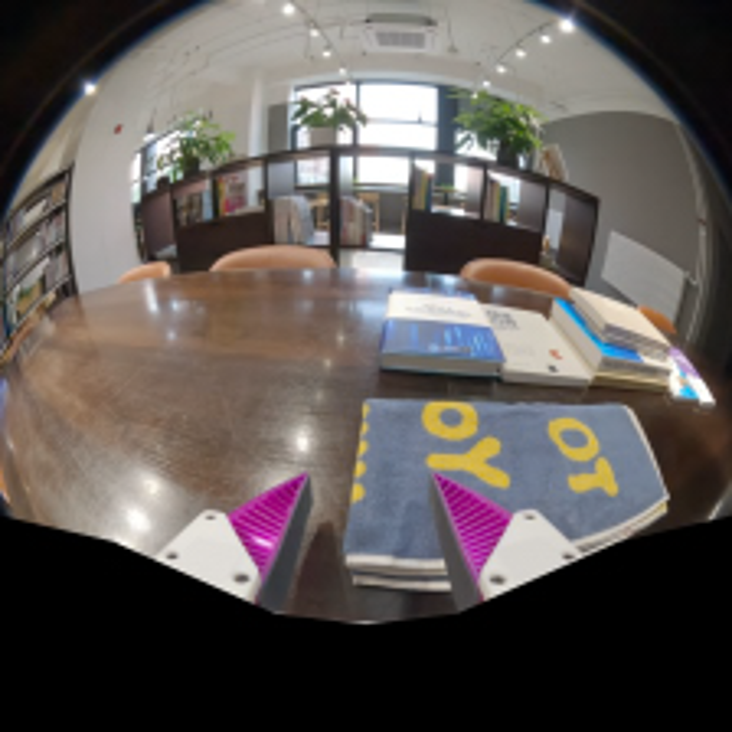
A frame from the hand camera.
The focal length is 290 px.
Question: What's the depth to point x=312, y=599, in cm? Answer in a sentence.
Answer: In this image, the depth of point x=312, y=599 is roughly 14.0 cm.

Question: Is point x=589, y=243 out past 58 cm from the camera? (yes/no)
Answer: yes

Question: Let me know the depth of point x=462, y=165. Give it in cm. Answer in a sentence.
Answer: Seen from the camera, point x=462, y=165 lies at a depth of 123.7 cm.

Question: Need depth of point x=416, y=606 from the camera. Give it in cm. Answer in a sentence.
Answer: Seen from the camera, point x=416, y=606 lies at a depth of 13.7 cm.

